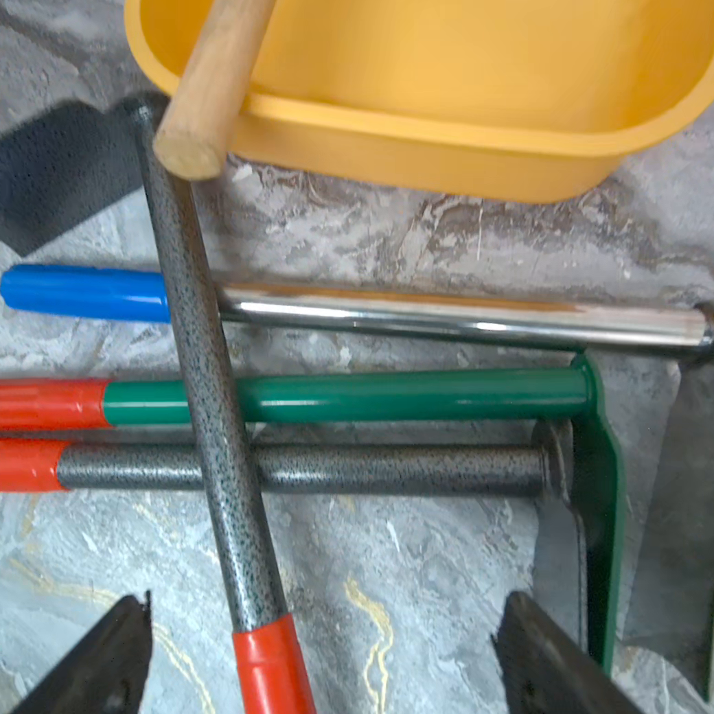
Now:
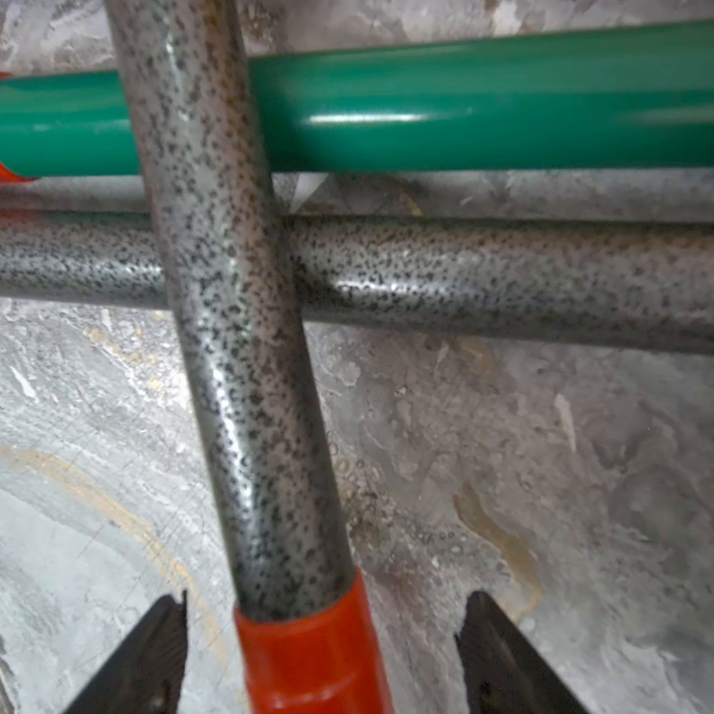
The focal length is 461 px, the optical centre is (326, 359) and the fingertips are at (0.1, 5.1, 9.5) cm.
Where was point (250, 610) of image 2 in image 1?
[242, 625]
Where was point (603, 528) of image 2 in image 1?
[418, 593]
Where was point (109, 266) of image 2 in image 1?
[166, 472]
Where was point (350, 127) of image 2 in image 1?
[282, 406]
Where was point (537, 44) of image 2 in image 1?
[360, 377]
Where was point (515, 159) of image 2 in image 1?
[354, 417]
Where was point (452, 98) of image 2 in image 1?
[326, 395]
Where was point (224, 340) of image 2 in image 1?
[230, 503]
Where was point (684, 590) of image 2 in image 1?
[461, 623]
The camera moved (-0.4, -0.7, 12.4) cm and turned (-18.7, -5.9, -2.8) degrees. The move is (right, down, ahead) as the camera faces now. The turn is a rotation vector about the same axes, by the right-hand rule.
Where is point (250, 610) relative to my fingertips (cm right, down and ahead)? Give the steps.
In image 1: (242, 625)
Lens distortion: small, but non-square pixels can throw off triangulation
Estimated depth ≈ 7.9 cm
Right of the camera ≈ -1.3 cm
Down from the camera ≈ 4.0 cm
Offset = (right, down, depth) - fingertips = (-1.3, 4.0, 7.9) - (0.1, 5.1, 9.5) = (-1.4, -1.1, -1.6) cm
Between the fingers? maybe
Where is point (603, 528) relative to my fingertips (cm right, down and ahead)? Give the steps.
In image 1: (418, 593)
Lens distortion: small
Corrected for the turn = (418, 593) rotated by (18.7, 5.9, 2.8) degrees = (450, 434)
Shift in x = 450 - 603 = -153 px
Pixels from centre = 450 - 326 = 124 px
Depth = (focal length × move right - pixels from centre × move ahead) / shift = (461 × (-0.4) - 124 × 12.4) / (-153) = (-184.4 - 1537.6) / (-153) = -1722 / (-153) = 11.3 cm
Right of the camera ≈ 6.9 cm
Down from the camera ≈ 3.9 cm
Offset = (right, down, depth) - fingertips = (6.9, 3.9, 11.3) - (0.1, 5.1, 9.5) = (6.8, -1.2, 1.8) cm
Between the fingers? no
